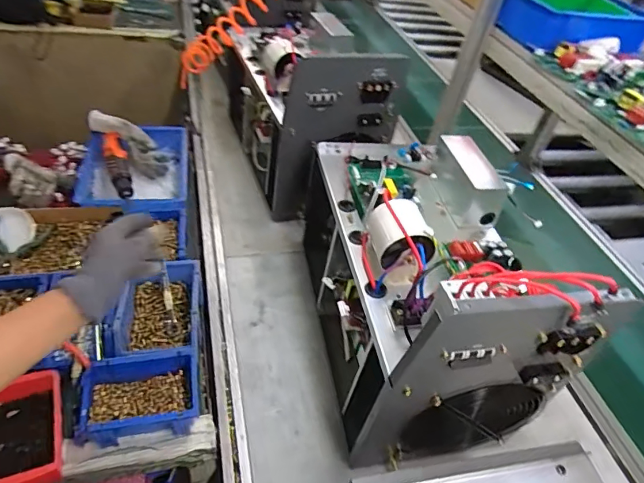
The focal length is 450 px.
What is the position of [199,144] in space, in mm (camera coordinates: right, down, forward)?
(-329, -263, 1208)

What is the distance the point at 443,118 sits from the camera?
122.2 cm

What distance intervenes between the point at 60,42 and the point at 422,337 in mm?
1695

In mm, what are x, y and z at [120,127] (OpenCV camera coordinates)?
(-453, -256, 1007)

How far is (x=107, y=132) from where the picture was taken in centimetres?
101.6

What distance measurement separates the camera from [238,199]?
107.2 cm

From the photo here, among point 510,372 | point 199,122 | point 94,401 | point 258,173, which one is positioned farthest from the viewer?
point 199,122

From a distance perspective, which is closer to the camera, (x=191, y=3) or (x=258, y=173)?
(x=258, y=173)

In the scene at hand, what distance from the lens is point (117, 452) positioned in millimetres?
613

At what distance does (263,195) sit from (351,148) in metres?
0.329

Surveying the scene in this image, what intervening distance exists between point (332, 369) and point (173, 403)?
10.64 inches

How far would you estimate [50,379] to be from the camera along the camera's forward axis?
0.636m

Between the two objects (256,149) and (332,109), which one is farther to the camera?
(256,149)

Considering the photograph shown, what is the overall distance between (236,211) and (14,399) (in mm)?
559

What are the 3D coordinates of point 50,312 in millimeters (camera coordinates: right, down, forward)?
(-267, 70, 442)

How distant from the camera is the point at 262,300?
870mm

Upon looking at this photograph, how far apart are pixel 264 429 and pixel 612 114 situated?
771 mm

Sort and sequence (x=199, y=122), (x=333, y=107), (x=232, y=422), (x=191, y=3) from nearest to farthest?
1. (x=232, y=422)
2. (x=333, y=107)
3. (x=199, y=122)
4. (x=191, y=3)

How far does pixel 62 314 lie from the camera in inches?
17.66

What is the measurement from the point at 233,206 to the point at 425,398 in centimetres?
66.4

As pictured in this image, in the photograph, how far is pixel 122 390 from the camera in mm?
657

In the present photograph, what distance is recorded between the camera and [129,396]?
25.67 inches

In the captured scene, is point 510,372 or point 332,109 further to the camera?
point 332,109
